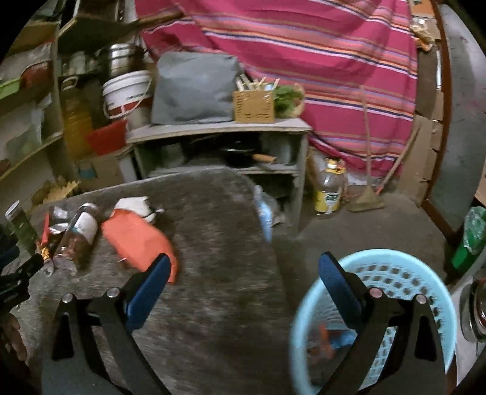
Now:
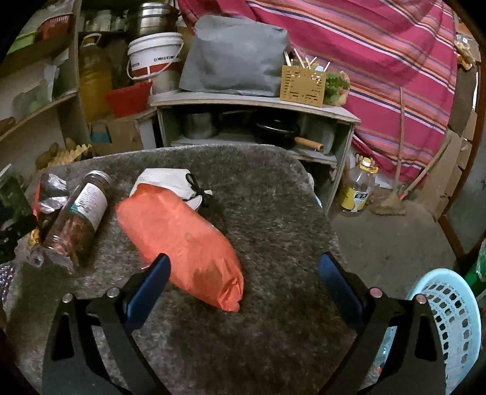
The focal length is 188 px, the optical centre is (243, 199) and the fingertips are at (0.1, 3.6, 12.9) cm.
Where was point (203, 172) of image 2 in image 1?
[162, 197]
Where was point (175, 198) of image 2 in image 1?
[137, 217]
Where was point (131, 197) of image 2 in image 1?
[111, 219]
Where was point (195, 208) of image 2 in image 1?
[148, 221]
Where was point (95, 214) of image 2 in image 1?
[89, 233]
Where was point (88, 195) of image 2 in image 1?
[84, 220]
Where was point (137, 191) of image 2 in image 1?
[114, 214]
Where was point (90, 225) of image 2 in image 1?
[87, 240]
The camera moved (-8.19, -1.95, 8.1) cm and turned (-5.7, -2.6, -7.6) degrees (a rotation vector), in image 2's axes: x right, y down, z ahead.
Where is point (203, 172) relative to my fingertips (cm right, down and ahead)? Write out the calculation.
Match in image 1: (162, 197)
Lens distortion: too large to triangulate
Estimated depth ≈ 28.6 cm
Right of the camera ≈ -6.3 cm
Down from the camera ≈ -4.2 cm
Offset = (right, down, depth) − fingertips = (-6.3, -4.2, 28.6) − (0.1, 3.6, 12.9) = (-6.4, -7.8, 15.7) cm
Would the fingertips close on that exact spot? no
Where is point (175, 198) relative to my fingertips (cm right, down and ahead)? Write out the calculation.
Match in image 1: (137, 217)
Lens distortion: too large to triangulate
Estimated depth ≈ 16.9 cm
Right of the camera ≈ -6.5 cm
Down from the camera ≈ -0.1 cm
Offset = (right, down, depth) − fingertips = (-6.5, -0.1, 16.9) − (0.1, 3.6, 12.9) = (-6.6, -3.7, 4.0) cm
Would the fingertips close on that exact spot? no
